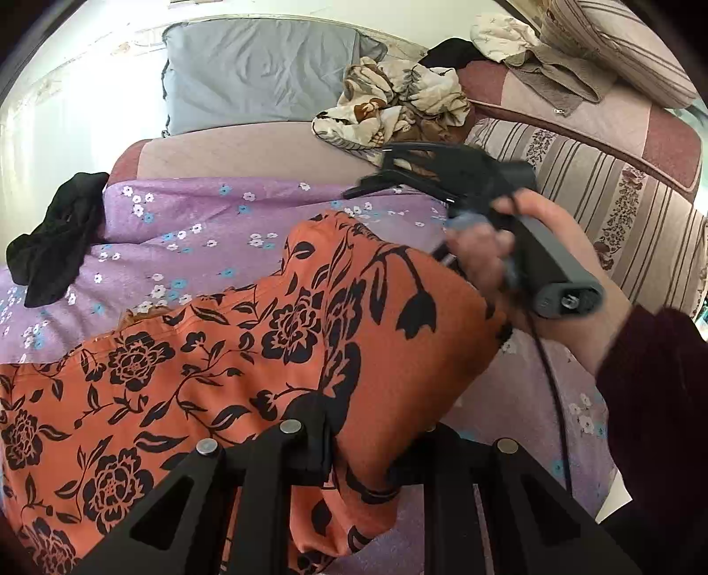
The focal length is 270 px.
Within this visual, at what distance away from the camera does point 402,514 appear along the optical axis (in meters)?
0.137

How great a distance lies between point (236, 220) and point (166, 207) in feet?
0.519

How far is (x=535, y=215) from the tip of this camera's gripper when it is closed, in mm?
148

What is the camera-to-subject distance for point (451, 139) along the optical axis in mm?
613

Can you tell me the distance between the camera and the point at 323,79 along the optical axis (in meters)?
0.553

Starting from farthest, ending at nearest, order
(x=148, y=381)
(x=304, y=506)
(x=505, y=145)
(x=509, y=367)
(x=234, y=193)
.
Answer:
(x=505, y=145)
(x=234, y=193)
(x=509, y=367)
(x=148, y=381)
(x=304, y=506)

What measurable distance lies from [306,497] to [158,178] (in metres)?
0.568

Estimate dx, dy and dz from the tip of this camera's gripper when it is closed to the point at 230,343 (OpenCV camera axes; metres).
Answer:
(-0.111, 0.001, 0.095)

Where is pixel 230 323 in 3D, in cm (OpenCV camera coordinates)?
(-11.9, 1.9, 24.4)

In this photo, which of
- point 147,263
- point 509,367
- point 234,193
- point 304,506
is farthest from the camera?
point 234,193

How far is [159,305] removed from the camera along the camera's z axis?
26.8 cm

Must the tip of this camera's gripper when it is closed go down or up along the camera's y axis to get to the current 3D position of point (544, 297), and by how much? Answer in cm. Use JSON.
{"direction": "up", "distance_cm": 3.8}

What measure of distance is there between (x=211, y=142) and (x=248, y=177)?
0.448 ft

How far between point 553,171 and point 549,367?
48.1 centimetres

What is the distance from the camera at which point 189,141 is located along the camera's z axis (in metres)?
0.436

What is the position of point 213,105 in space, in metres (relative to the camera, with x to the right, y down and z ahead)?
(-0.337, -0.479, 0.460)

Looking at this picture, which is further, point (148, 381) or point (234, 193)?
point (234, 193)

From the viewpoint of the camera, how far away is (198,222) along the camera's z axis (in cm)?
43.9

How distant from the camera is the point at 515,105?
1.576 feet

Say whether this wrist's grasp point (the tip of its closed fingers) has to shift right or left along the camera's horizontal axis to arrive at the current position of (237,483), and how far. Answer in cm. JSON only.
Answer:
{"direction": "left", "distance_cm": 3.3}

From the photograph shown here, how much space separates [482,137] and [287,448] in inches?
32.56

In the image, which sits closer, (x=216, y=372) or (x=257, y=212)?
(x=216, y=372)

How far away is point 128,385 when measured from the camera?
16.2cm

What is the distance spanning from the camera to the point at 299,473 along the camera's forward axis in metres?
0.064

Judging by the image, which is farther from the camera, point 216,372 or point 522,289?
point 216,372

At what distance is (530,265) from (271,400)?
181 mm

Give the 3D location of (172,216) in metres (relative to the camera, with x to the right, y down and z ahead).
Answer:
(-0.354, -0.170, 0.428)
